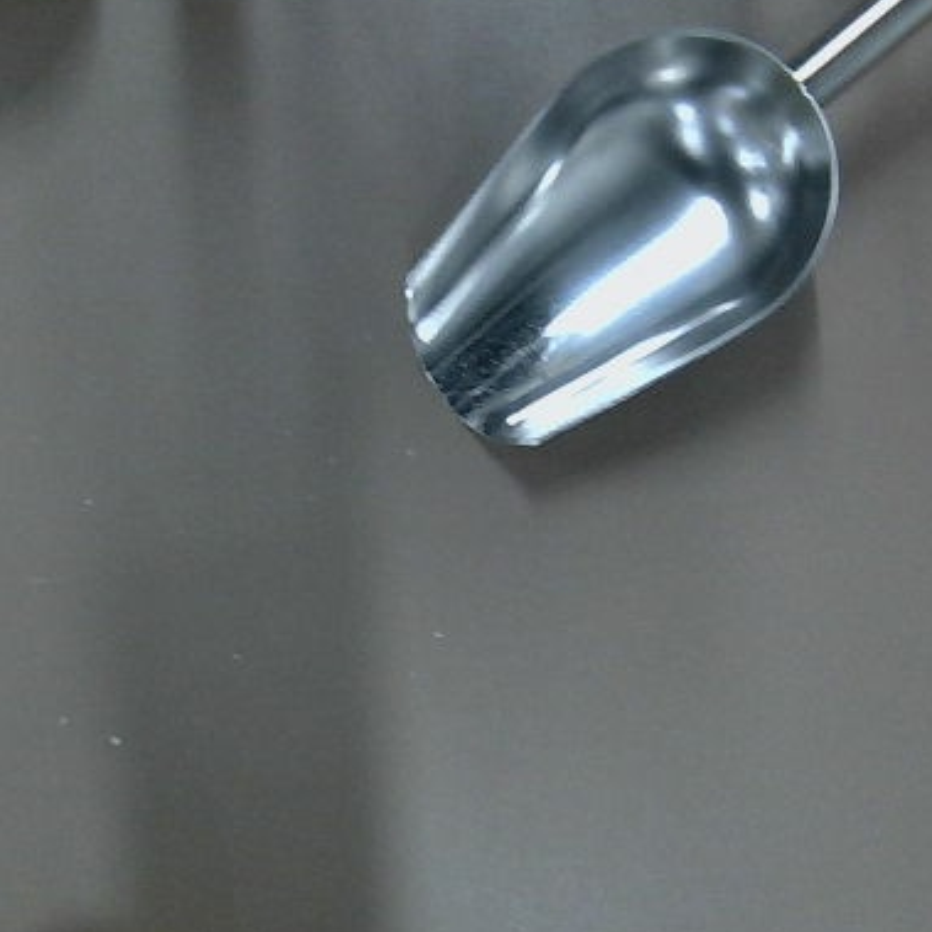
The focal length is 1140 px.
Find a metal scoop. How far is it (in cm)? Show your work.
Pixel: (657, 207)
Edge pixels: (627, 47), (823, 244)
Size in pixels = sqrt((823 - 627)^2 + (244 - 47)^2) = 278 px
Physical size: about 8.7 cm
Depth = focal length * physical size / size in pixels = 1140 * 8.7 / 278 = 35.7 cm
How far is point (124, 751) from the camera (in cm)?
39.7
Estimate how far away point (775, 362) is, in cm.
39.0
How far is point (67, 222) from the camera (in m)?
0.41
